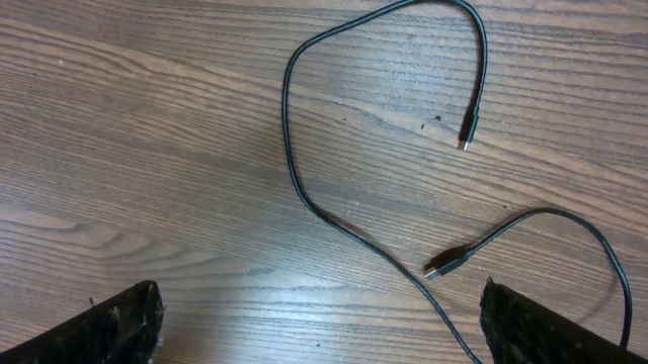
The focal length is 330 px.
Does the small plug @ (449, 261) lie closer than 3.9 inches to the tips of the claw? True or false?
False.
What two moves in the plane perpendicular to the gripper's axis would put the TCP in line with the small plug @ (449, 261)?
Right by 4.4 inches, then down by 4.8 inches.
